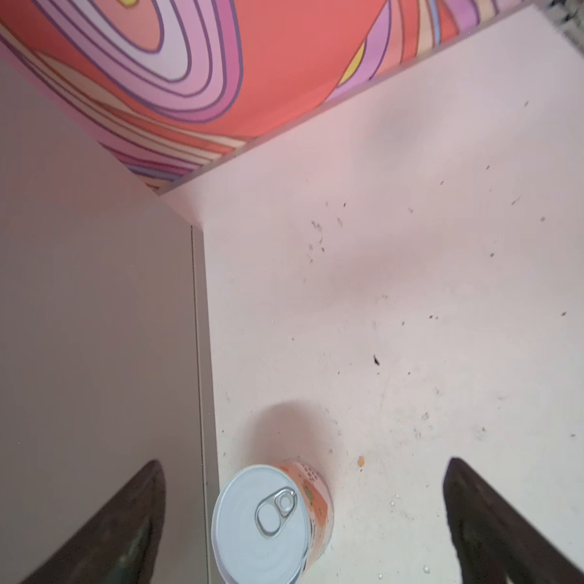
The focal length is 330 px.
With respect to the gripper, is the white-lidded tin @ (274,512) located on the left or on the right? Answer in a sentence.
I'm going with left.

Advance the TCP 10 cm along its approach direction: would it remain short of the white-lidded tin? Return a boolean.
False

